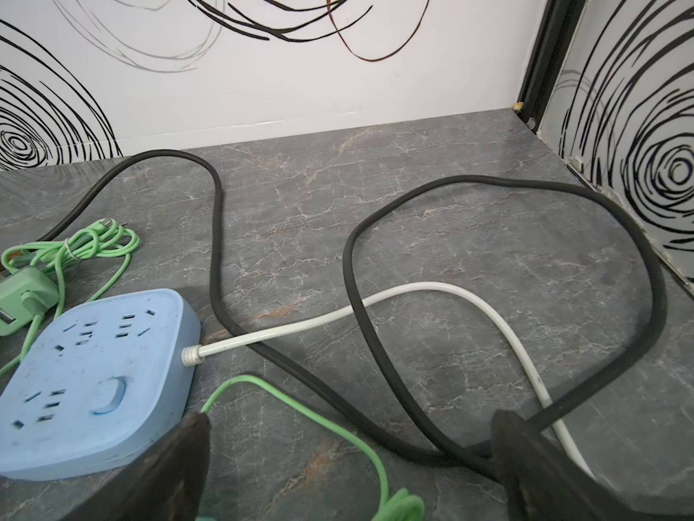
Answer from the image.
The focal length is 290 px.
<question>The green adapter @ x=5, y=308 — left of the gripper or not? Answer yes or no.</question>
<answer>Yes.</answer>
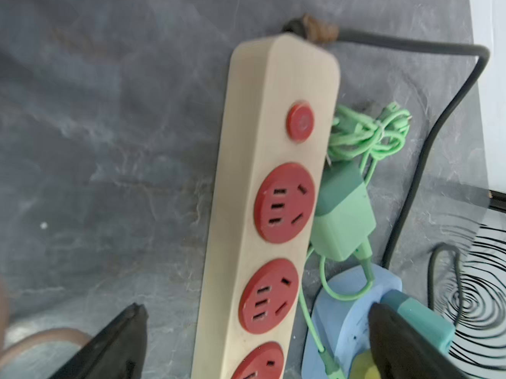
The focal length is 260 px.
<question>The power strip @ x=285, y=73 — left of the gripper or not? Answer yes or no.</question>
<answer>No.</answer>
